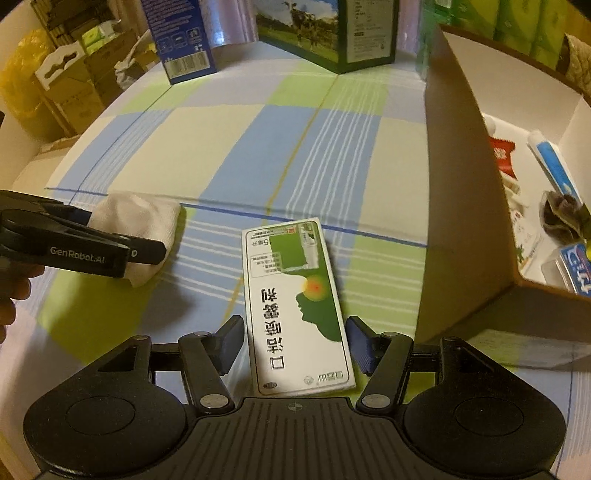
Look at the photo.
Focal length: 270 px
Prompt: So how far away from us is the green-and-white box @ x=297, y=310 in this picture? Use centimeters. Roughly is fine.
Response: 14 centimeters

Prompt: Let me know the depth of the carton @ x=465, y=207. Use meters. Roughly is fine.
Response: 0.12 meters

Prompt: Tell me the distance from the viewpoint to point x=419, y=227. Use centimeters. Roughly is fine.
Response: 21 centimeters

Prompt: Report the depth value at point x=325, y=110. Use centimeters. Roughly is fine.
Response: 30 centimeters

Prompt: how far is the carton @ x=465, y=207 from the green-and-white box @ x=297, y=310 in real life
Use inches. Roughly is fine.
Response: 4 inches

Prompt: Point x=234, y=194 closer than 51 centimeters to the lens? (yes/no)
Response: yes

